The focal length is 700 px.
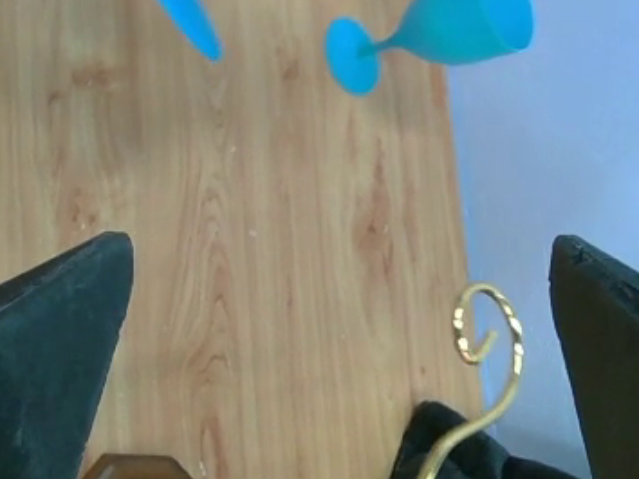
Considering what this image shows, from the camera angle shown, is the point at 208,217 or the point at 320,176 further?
the point at 320,176

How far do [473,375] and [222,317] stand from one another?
0.33 metres

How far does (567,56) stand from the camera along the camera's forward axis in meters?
0.67

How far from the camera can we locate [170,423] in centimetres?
47.5

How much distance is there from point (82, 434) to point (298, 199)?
17.79 inches

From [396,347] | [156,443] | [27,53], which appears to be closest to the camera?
[27,53]

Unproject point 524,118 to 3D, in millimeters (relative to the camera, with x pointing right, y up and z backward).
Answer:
(212, 125, -706)

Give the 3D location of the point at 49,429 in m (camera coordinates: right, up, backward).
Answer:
(-0.043, -0.030, -0.119)

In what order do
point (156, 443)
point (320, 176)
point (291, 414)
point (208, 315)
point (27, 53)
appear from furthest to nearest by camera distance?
point (320, 176), point (291, 414), point (208, 315), point (156, 443), point (27, 53)

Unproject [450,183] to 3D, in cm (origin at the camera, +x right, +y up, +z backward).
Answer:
(14.0, 6.0, -74.1)

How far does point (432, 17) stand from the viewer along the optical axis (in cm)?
53.6

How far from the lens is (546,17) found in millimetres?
685

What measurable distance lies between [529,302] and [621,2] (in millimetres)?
309

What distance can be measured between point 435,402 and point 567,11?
400mm

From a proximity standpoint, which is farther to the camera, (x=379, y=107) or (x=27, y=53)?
(x=379, y=107)

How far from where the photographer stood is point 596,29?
0.65 meters

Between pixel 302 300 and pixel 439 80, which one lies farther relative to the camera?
pixel 439 80

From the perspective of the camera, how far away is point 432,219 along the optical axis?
712mm

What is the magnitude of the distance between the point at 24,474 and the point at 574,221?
0.64 metres

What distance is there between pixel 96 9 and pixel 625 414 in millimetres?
442

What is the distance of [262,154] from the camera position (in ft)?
1.82

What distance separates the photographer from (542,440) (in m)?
0.71

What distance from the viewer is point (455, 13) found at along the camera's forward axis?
51.9 cm
